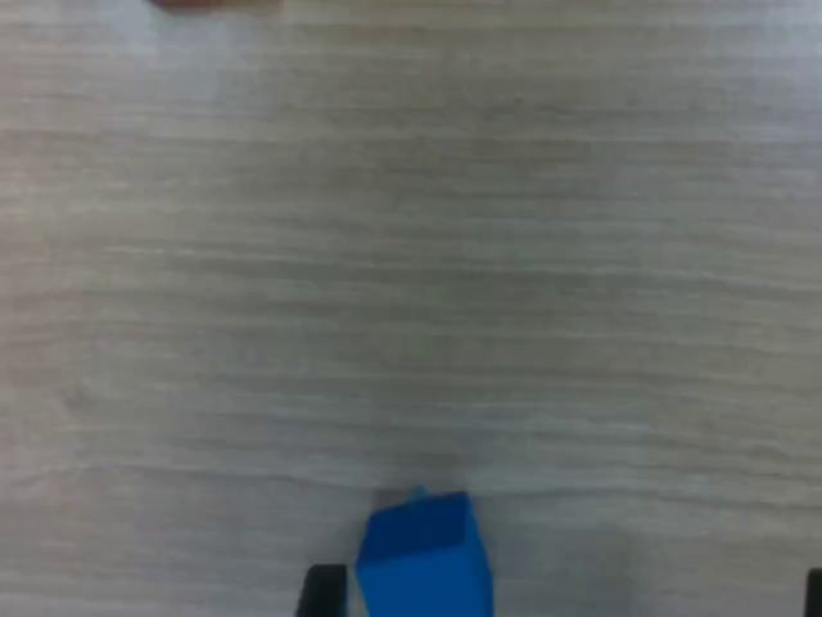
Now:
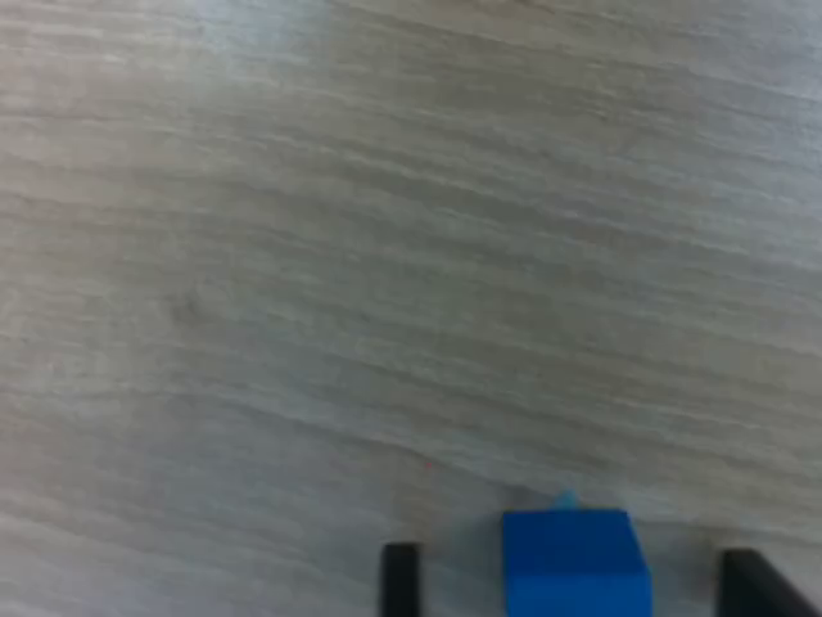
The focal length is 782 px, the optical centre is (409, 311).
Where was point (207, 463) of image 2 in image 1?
[124, 519]
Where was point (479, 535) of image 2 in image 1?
[356, 534]
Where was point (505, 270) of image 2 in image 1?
[325, 318]
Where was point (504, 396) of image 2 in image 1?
[349, 419]
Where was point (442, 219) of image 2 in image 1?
[265, 287]
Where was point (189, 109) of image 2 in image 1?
[43, 240]
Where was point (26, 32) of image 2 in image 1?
out of view
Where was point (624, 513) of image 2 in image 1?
[464, 494]
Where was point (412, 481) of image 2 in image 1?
[293, 501]
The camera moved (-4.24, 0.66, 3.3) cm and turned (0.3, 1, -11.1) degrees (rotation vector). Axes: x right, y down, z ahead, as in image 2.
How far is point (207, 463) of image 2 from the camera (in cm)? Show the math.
In image 1: (124, 519)
Lens distortion: small
Corrected for the turn = (124, 519) rotated by (-0.3, -1, 11.1) degrees = (73, 464)
Parallax in x = 73 - 207 = -134 px
Pixels from centre = 73 - 409 = -336 px
Depth = (focal length * move right - pixels from centre * move ahead) / parallax = (782 * (-4.24) - (-336) * 3.3) / (-134) = (-3315.68 - (-1108.8)) / (-134) = -2206.88 / (-134) = 16.5 cm
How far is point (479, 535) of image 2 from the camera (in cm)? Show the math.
In image 1: (356, 534)
Lens distortion: small
Corrected for the turn = (356, 534) rotated by (-0.3, -1, 11.1) degrees = (300, 523)
Parallax in x = 300 - 479 = -179 px
Pixels from centre = 300 - 409 = -109 px
Depth = (focal length * move right - pixels from centre * move ahead) / parallax = (782 * (-4.24) - (-109) * 3.3) / (-179) = (-3315.68 - (-359.7)) / (-179) = -2955.98 / (-179) = 16.5 cm
